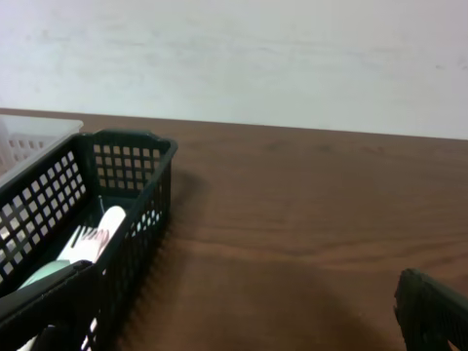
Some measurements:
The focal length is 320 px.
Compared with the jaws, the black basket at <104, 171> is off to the left.
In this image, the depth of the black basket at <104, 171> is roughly 378 mm.
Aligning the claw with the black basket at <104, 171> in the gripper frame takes 171 mm to the left and 83 mm down.
